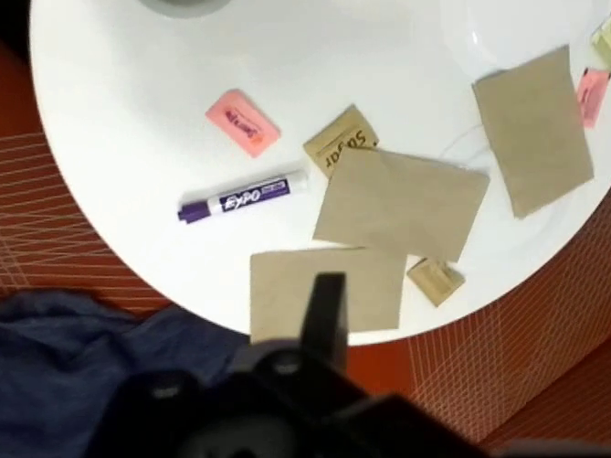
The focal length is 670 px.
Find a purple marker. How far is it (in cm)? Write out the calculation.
Pixel: (274, 188)
Endpoints: (178, 216), (307, 178)
Size in pixels = √((307 − 178)² + (216 − 178)²) = 134 px
True size ≈ 12.4 cm
Depth = focal length × true size / size in pixels = 670 × 12.4 / 134 = 62.0 cm
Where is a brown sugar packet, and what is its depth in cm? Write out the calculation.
Pixel: (347, 133)
Endpoints: (317, 164), (367, 122)
Size in pixels = √((367 − 317)² + (164 − 122)²) = 65 px
True size ≈ 6.3 cm
Depth = focal length × true size / size in pixels = 670 × 6.3 / 65 = 64.9 cm
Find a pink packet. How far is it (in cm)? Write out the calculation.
Pixel: (234, 112)
Endpoints: (219, 99), (266, 147)
Size in pixels = √((266 − 219)² + (147 − 99)²) = 67 px
True size ≈ 6.0 cm
Depth = focal length × true size / size in pixels = 670 × 6.0 / 67 = 60.0 cm
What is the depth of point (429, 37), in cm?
62.5
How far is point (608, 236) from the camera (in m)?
1.064
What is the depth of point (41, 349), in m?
0.881
